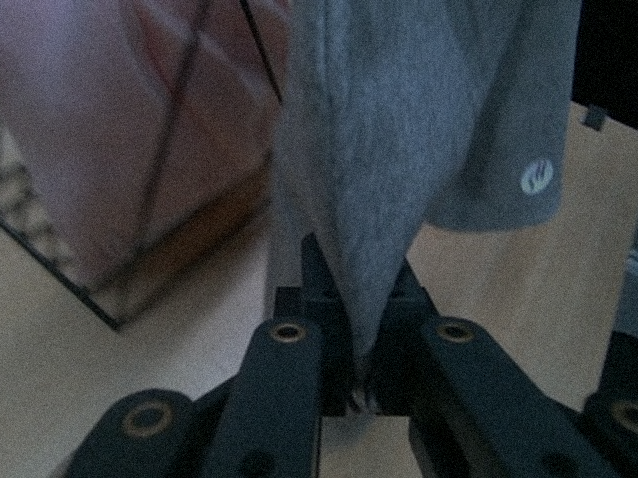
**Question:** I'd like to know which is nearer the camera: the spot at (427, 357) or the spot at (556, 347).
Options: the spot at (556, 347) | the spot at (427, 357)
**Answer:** the spot at (427, 357)

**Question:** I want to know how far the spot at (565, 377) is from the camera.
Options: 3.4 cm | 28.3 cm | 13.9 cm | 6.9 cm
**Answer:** 28.3 cm

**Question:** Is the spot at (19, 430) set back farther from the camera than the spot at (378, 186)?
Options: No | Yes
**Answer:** Yes

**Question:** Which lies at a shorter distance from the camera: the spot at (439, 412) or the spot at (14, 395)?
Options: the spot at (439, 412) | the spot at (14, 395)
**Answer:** the spot at (439, 412)

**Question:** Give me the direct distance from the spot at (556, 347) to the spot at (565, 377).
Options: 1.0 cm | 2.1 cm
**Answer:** 2.1 cm

